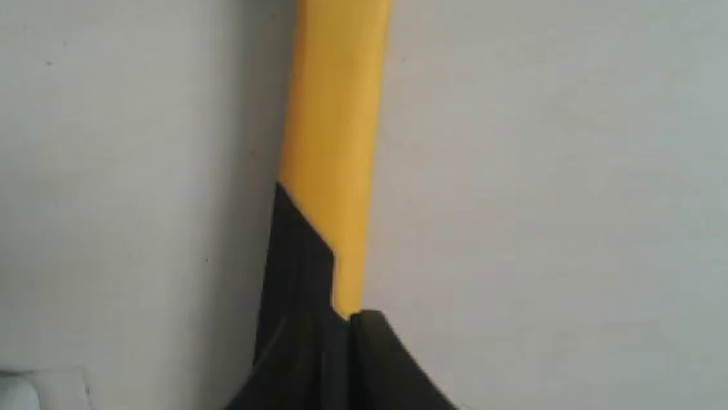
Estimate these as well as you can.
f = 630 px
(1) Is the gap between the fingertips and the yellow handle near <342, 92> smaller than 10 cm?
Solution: Yes
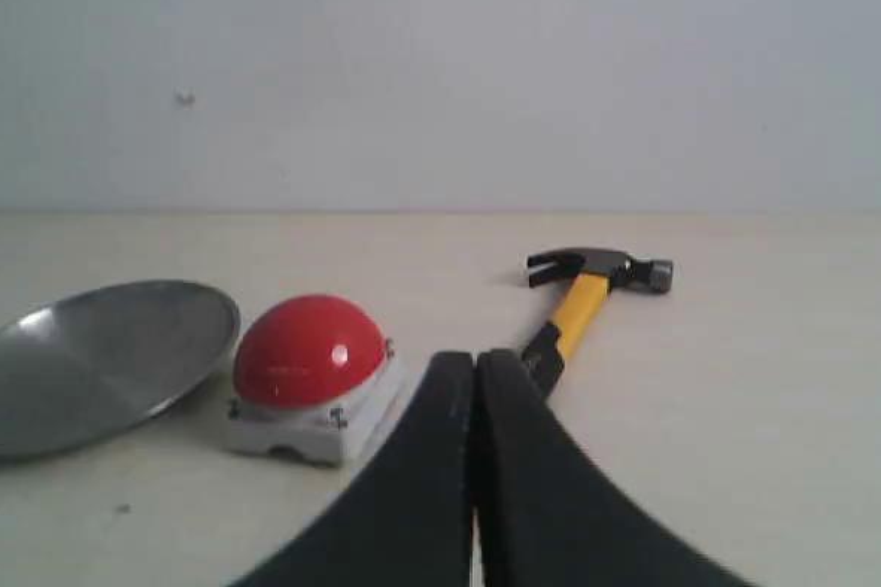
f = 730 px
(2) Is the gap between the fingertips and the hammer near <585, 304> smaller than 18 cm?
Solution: No
